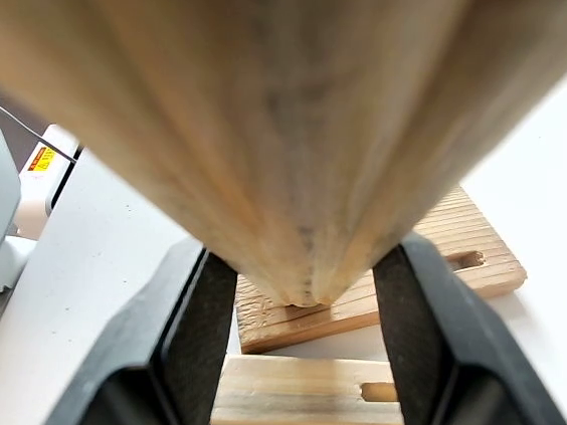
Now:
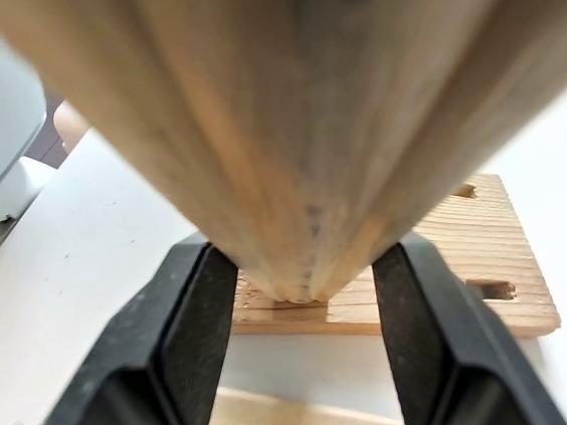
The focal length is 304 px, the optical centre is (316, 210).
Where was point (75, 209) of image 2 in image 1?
[66, 270]
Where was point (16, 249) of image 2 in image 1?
[20, 317]
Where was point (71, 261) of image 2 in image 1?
[75, 313]
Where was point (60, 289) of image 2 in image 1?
[72, 338]
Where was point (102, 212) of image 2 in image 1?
[91, 266]
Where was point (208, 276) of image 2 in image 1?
on the gripper
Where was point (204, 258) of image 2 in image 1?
on the gripper
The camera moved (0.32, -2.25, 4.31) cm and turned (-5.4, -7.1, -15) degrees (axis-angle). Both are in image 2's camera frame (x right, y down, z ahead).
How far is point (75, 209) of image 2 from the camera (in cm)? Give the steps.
Same point in image 1: (66, 270)
Lens distortion: small
Without the rotation = (66, 270) rotated by (5.4, 7.1, 15) degrees = (121, 181)
Shift in x = 121 - 75 = 46 px
Pixels from centre = 121 - 316 = -195 px
Depth = (focal length × move right - pixels from centre × move ahead) / shift = (304 × 0.32 - (-195) × 4.31) / 46 = (97.28 - (-840.45)) / 46 = 937.73 / 46 = 20.4 cm
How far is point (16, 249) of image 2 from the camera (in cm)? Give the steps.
Same point in image 1: (20, 317)
Lens distortion: small
Without the rotation = (20, 317) rotated by (5.4, 7.1, 15) degrees = (78, 211)
Shift in x = 78 - 16 = 62 px
Pixels from centre = 78 - 316 = -238 px
Depth = (focal length × move right - pixels from centre × move ahead) / shift = (304 × 0.32 - (-238) × 4.31) / 62 = (97.28 - (-1025.78)) / 62 = 1123.06 / 62 = 18.1 cm
